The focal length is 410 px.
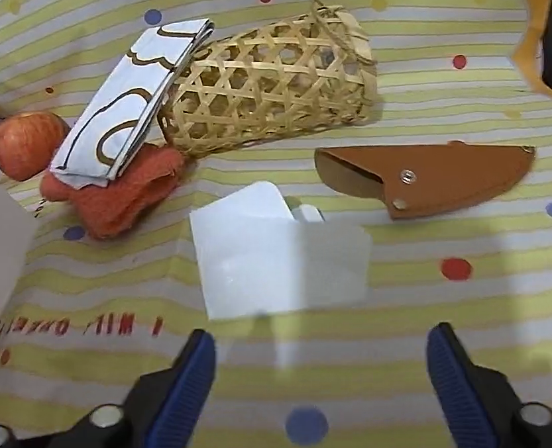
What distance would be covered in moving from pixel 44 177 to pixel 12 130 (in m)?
0.151

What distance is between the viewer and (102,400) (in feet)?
0.481

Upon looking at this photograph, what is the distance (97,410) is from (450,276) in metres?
0.152

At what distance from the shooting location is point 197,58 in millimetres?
231

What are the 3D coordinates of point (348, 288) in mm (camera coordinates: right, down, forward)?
(31, 28, 176)

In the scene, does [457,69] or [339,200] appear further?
[457,69]

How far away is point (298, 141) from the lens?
0.277m

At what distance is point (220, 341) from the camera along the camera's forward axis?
0.536 ft

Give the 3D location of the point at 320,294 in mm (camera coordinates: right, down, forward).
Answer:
(19, 31, 176)

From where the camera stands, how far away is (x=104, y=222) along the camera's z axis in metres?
0.212

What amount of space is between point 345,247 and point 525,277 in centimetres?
8.8

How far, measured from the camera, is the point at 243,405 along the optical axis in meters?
0.142

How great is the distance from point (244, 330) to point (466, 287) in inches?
3.88

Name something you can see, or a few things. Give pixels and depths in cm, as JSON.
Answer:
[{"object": "woven bamboo tube", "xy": [274, 88], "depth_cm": 23.6}, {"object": "folded white cloth", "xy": [122, 114], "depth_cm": 21.4}, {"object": "orange cloth", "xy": [122, 194], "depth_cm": 21.2}, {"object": "apple", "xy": [26, 144], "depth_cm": 33.5}, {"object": "brown leather sheath", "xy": [427, 177], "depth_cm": 21.0}, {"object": "striped cloth", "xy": [497, 321], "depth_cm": 14.8}]

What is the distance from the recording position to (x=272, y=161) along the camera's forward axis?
26.0 cm

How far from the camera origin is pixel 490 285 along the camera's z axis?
16.2 centimetres

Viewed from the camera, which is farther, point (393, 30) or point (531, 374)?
point (393, 30)

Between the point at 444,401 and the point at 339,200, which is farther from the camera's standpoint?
the point at 339,200
